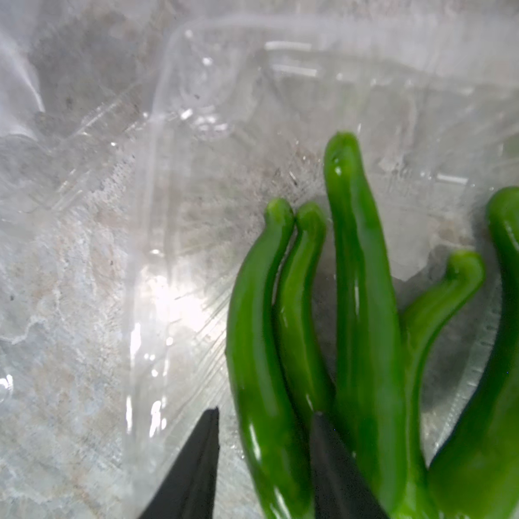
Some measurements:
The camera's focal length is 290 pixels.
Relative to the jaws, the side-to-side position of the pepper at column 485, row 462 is 6.4 cm right.
